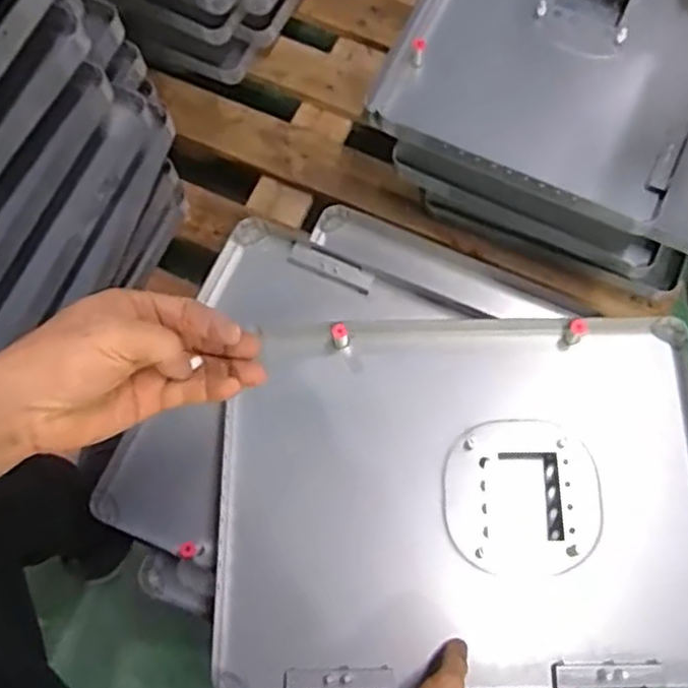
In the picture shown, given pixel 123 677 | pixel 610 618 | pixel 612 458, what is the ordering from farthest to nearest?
1. pixel 123 677
2. pixel 612 458
3. pixel 610 618

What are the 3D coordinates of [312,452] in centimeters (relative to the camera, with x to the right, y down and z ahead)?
(-3.1, 10.8, 69.0)

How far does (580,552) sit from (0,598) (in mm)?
477

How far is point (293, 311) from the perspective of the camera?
750 mm

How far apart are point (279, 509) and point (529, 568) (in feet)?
0.80

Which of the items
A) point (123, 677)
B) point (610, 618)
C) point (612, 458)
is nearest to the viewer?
point (610, 618)

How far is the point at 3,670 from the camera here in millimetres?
458

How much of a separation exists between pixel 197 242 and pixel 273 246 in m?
0.22

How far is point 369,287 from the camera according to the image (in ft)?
2.47

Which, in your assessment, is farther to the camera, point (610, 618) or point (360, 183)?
point (360, 183)

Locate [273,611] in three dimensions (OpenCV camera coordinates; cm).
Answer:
(-6.5, 24.9, 63.8)

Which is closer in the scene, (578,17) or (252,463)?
(252,463)

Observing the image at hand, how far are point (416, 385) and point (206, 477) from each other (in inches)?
9.21

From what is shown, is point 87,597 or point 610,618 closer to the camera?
point 610,618

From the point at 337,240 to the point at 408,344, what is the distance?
16.7 centimetres

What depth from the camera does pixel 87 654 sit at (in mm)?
901

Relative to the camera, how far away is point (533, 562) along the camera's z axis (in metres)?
0.64

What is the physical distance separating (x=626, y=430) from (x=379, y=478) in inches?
9.85

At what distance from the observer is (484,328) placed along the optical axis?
0.71m

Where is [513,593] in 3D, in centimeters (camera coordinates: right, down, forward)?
(15.7, 23.1, 62.3)

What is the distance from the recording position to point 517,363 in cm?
69.4

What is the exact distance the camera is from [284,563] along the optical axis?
2.159ft

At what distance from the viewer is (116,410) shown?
15.56 inches
